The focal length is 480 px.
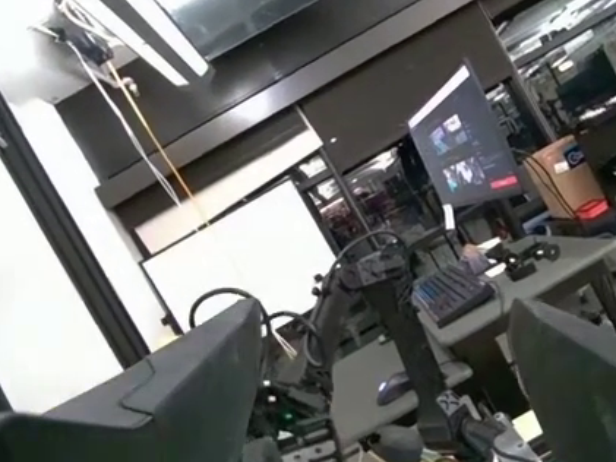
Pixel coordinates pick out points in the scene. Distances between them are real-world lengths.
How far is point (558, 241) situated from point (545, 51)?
9.034 feet

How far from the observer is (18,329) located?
275.7 centimetres

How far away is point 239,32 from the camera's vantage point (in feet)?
10.783

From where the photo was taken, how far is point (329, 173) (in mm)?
3573

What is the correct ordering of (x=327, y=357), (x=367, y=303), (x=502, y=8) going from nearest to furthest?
(x=327, y=357) < (x=367, y=303) < (x=502, y=8)

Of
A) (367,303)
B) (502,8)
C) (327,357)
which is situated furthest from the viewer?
(502,8)

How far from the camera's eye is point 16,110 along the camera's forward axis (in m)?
3.549

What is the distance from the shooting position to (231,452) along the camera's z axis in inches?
3.41

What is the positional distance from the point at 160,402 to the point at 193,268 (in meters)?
3.401

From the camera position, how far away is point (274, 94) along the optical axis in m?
3.562

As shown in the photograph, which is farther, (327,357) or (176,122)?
(176,122)

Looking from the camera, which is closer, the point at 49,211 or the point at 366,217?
the point at 49,211

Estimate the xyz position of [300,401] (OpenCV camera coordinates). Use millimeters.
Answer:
(-7, 190, 529)

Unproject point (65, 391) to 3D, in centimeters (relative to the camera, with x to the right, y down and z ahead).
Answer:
(-133.0, 88.5, 273.2)

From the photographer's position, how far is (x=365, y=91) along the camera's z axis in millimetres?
3492

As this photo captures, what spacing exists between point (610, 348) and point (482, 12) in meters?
3.857

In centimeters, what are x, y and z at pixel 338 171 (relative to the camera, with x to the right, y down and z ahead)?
(23.9, -44.1, 355.2)

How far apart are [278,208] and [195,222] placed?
0.736 meters

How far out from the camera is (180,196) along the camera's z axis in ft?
12.135

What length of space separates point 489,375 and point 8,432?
1.119 metres

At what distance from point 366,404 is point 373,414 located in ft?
0.254

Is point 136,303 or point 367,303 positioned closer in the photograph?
point 367,303

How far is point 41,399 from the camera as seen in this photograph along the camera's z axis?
2.605 m
